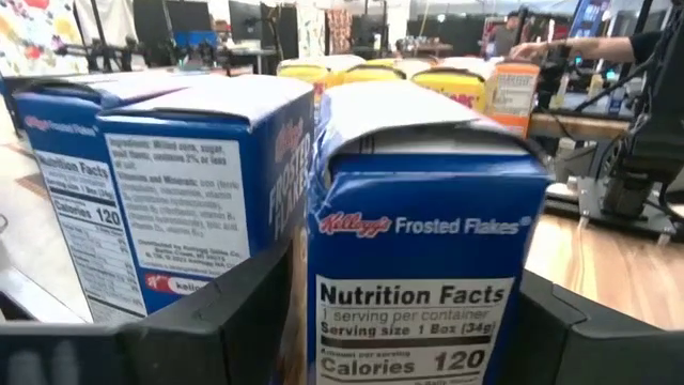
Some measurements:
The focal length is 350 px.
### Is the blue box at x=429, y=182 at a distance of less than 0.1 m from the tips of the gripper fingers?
Yes.

